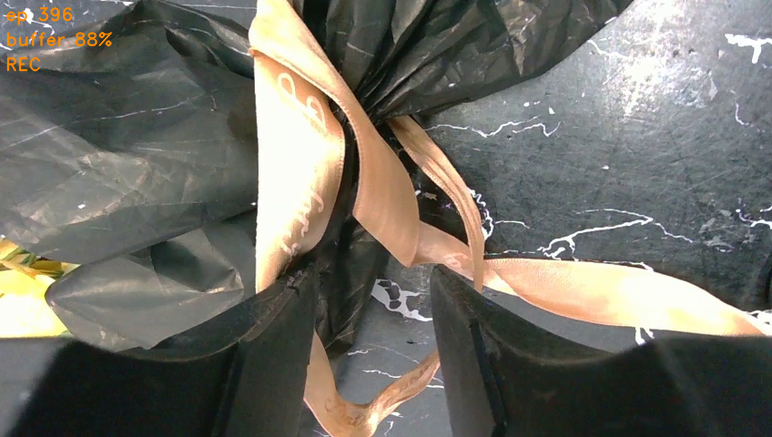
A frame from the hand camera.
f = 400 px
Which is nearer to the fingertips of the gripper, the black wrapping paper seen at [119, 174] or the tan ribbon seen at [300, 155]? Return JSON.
{"answer": "tan ribbon"}
